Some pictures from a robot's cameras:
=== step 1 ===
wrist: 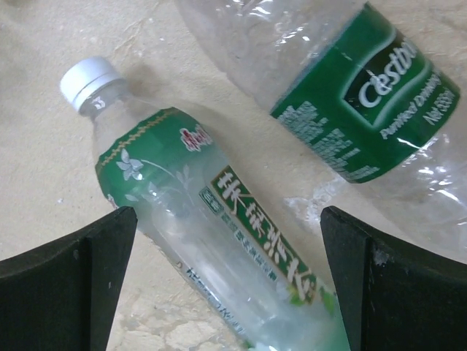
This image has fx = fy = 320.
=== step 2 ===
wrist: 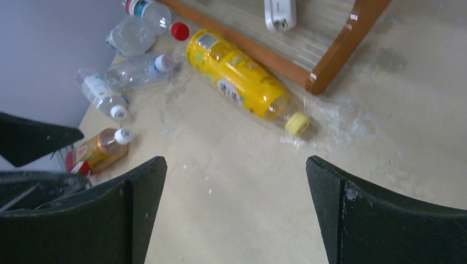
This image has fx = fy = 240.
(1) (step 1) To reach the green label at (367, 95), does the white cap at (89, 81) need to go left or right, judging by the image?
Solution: right
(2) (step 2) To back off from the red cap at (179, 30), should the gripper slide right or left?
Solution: right
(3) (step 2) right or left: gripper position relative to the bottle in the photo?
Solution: left
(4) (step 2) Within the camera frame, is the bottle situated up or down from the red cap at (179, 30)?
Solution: down
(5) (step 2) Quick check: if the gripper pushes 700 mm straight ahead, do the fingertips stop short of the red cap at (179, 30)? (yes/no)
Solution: no
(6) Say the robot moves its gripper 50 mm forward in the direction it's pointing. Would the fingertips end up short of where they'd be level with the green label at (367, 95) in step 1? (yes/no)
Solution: no
